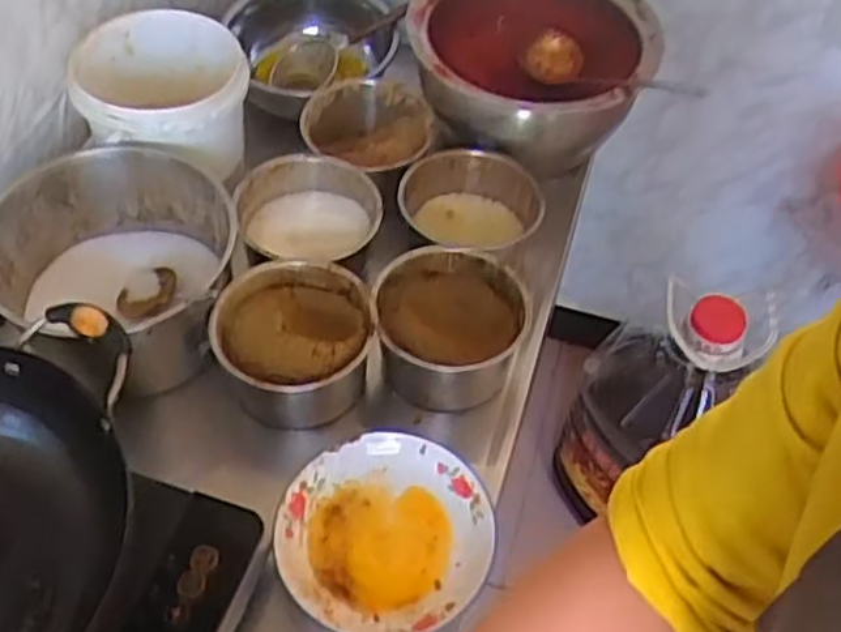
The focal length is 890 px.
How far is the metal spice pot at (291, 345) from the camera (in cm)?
86.3
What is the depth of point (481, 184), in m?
0.914
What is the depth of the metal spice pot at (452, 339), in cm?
87.7
